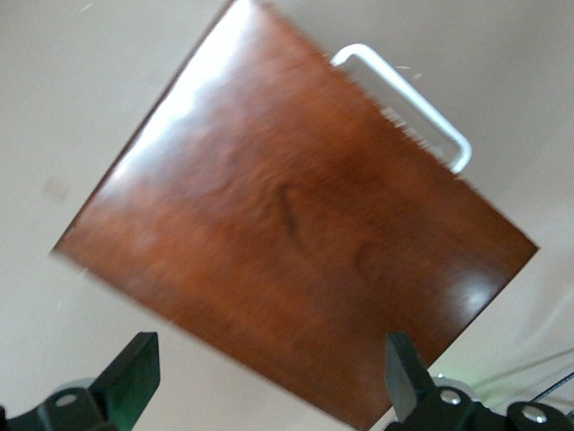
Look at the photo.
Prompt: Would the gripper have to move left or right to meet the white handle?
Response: right

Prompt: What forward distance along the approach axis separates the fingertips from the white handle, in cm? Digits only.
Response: 20.0

